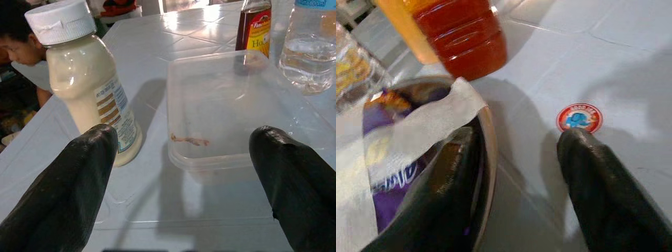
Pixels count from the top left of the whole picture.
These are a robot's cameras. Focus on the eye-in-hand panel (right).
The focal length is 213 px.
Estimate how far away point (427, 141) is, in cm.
11.4
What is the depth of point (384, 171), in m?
0.110
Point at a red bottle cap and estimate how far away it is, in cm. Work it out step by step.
Position in the image: (578, 117)
Edges: (557, 117), (602, 119)
Apparent span = sqrt((602 - 557)**2 + (119 - 117)**2) = 45 px
Real span ~ 2.4 cm
Distance from the camera = focal length * real span / apparent span = 213 * 2.4 / 45 = 11.4 cm
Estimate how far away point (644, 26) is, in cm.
14.5
